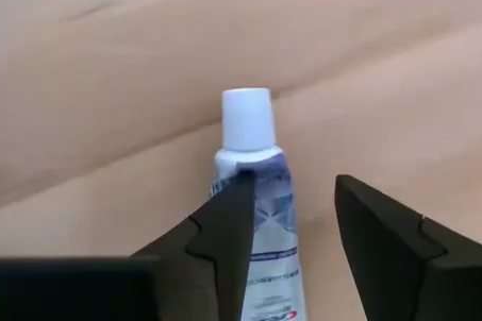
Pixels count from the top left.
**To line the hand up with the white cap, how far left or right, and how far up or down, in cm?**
Left by 1.6 cm / up by 2.6 cm

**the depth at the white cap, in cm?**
11.2 cm

